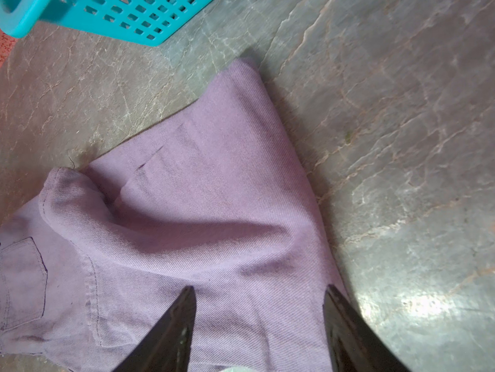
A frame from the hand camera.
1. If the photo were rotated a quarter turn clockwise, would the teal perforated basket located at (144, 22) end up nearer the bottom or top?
top
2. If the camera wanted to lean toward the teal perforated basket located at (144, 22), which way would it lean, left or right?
left
